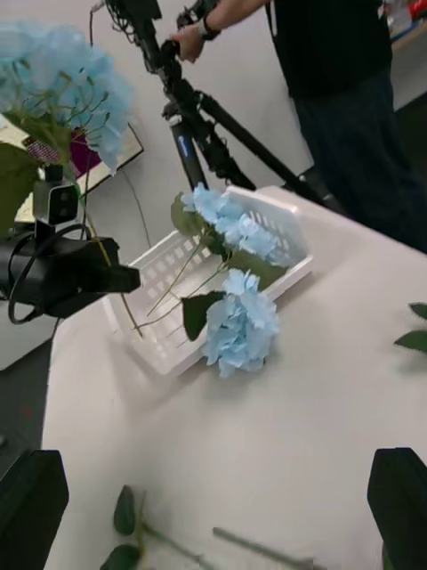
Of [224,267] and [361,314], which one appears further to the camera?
[224,267]

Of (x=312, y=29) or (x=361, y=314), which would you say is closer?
(x=361, y=314)

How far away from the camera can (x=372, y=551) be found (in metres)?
0.316

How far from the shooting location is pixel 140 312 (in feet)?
2.571

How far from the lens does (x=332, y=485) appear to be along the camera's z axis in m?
0.369

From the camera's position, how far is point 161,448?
50.8cm

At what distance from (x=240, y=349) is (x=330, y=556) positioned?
247 millimetres

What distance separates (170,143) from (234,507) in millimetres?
1995

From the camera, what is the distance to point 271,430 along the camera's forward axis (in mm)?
446

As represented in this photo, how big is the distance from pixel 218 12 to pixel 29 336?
2.187 metres

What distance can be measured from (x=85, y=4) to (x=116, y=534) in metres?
2.115

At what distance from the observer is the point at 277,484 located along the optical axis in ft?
1.301

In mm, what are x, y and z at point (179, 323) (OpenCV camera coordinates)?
(-59, 74, 694)

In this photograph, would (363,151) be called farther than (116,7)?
Yes

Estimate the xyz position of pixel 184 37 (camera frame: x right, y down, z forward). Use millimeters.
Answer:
(-59, -598, 834)

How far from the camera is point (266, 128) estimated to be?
2190mm

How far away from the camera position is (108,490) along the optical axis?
0.498 meters
